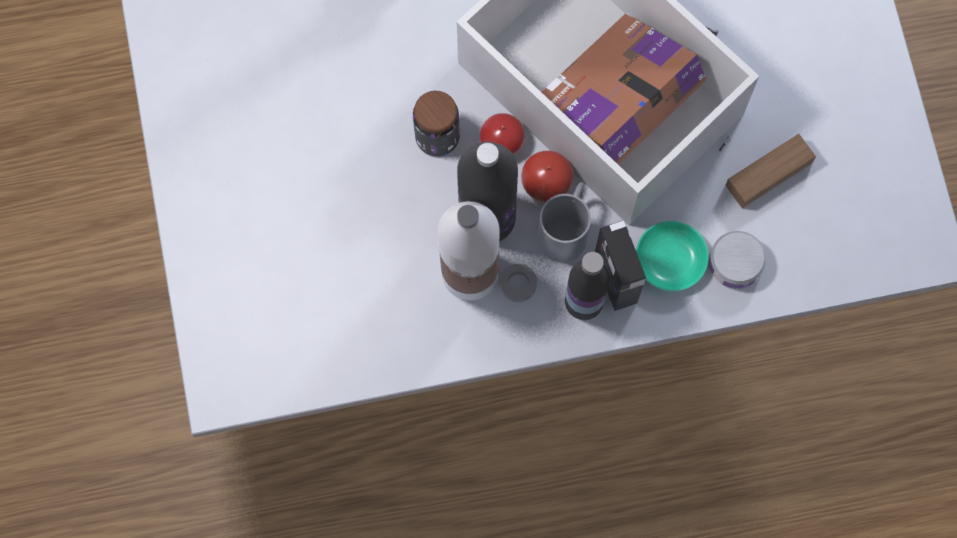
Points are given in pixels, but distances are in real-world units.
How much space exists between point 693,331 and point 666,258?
0.12 meters

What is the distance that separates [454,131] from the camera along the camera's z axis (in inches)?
107.61

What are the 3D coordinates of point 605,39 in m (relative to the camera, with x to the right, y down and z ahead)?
(0.199, -0.360, 2.797)

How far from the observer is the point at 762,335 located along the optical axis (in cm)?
342.9

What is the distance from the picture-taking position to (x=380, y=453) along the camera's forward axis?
337.4 centimetres

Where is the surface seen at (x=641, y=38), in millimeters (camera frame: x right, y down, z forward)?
(253, -358, 2771)

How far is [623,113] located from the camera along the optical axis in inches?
106.18

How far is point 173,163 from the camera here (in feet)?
9.23

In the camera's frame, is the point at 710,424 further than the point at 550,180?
Yes

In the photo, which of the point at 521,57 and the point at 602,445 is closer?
the point at 521,57

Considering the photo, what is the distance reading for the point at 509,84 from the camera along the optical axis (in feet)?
8.91

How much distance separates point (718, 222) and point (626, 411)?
705 millimetres

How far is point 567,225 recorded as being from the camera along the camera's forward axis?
277.9 cm

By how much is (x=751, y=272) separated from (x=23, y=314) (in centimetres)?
148.4

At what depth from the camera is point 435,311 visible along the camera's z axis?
2.75 meters

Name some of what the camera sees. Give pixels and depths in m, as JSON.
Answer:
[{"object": "bottle", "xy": [469, 249], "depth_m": 2.512}, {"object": "jar", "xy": [436, 123], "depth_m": 2.701}]

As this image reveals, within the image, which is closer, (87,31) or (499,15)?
(499,15)

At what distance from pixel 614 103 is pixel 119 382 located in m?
1.23
